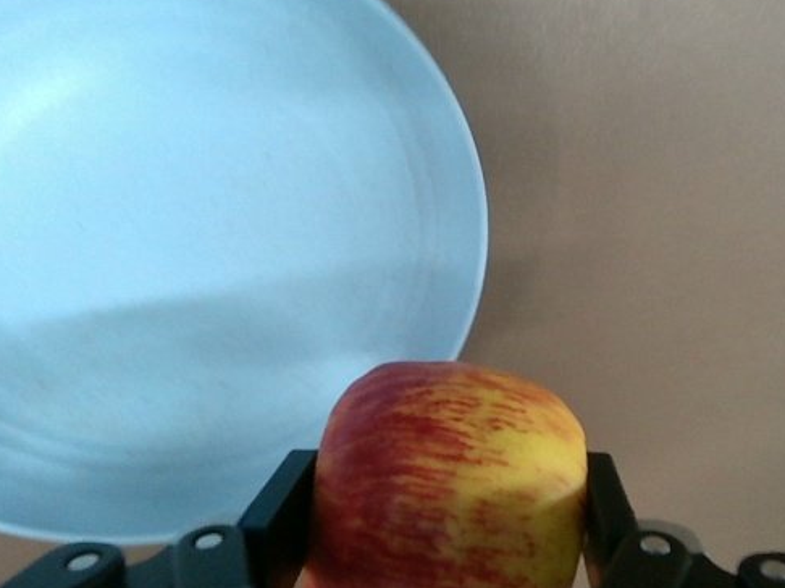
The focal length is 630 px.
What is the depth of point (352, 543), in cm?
11.8
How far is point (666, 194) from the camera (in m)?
0.286
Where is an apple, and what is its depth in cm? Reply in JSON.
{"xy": [444, 543], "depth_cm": 11.4}
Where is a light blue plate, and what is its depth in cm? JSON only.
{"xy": [226, 202], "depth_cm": 20.7}
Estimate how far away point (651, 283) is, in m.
0.301
